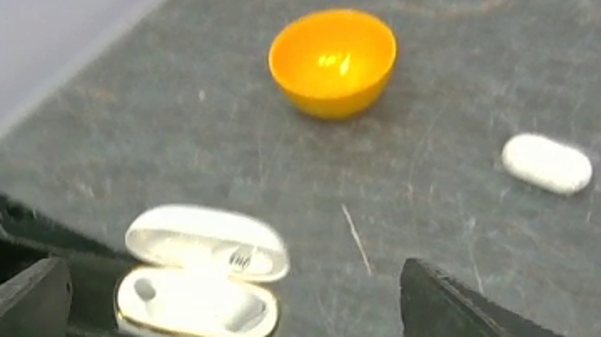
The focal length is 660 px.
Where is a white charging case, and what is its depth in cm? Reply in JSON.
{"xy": [196, 296], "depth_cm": 20.5}
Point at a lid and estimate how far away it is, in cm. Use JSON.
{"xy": [236, 246], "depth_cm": 21.0}
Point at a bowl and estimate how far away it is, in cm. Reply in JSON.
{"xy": [333, 57], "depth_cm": 61.1}
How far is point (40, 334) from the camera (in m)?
0.130
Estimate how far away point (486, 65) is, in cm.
60.9
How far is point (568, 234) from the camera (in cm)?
48.5
